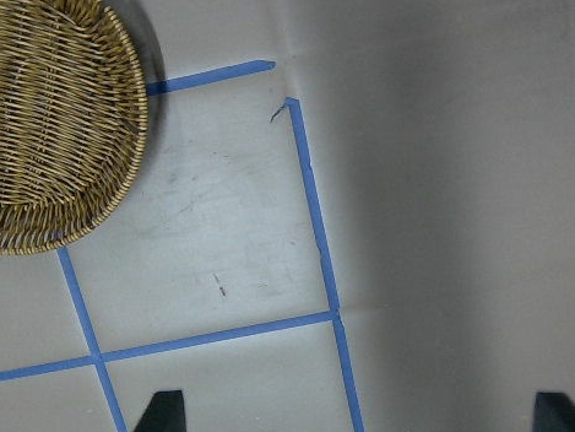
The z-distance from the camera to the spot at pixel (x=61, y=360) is 557mm.
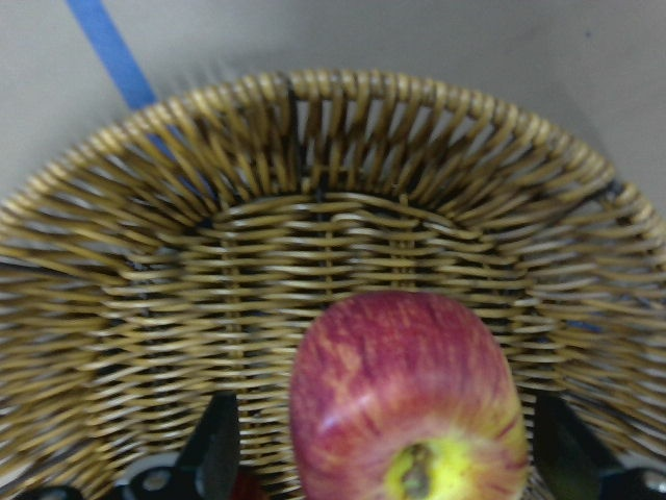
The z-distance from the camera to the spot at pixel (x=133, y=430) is 178mm.
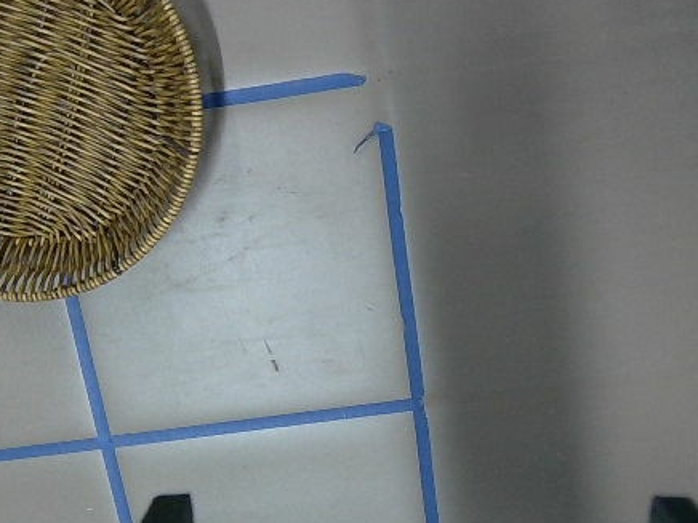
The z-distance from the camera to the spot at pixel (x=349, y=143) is 500mm.
